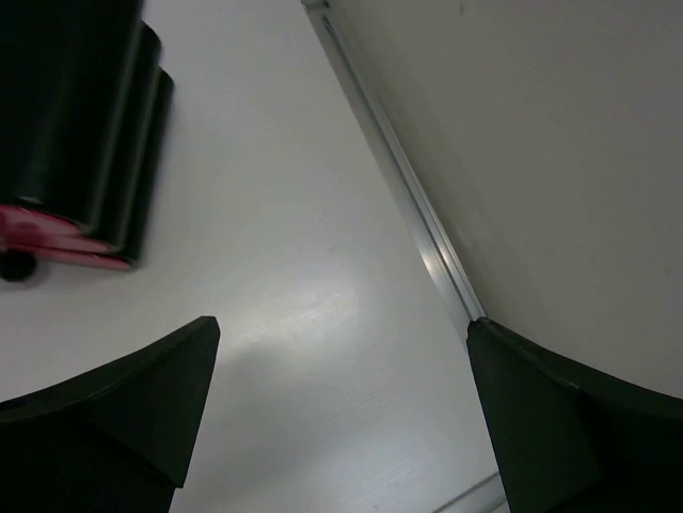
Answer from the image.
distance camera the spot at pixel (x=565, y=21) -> Around 27.8 centimeters.
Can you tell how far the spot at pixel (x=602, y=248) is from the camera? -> Around 33.1 centimeters.
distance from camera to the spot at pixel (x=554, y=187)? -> Around 34.8 centimeters.
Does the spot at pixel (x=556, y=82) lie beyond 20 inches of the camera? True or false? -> False.
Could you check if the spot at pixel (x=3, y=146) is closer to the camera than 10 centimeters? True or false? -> False.
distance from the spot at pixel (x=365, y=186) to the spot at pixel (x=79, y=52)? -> Around 29.8 centimeters.
